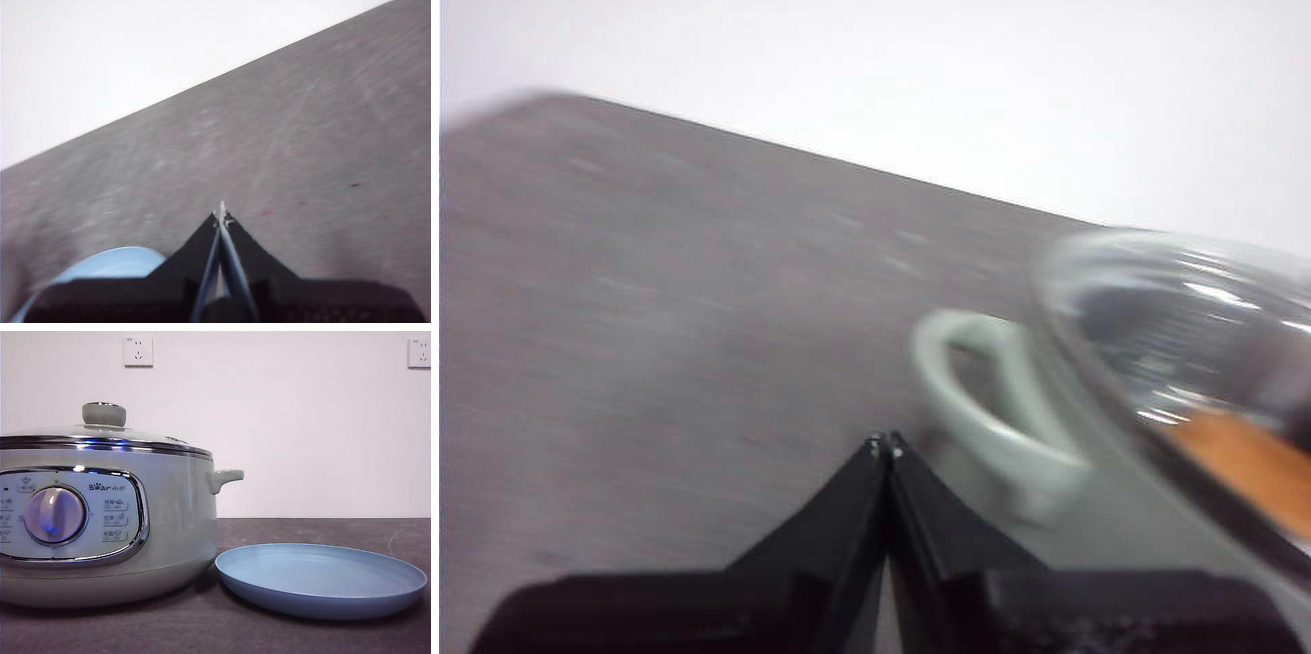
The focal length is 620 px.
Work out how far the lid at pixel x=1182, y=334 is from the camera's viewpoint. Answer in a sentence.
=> The lid at pixel x=1182, y=334 sits about 28.7 centimeters away.
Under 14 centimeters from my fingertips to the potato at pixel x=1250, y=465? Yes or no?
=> No.
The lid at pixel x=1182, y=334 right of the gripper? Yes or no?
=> Yes.
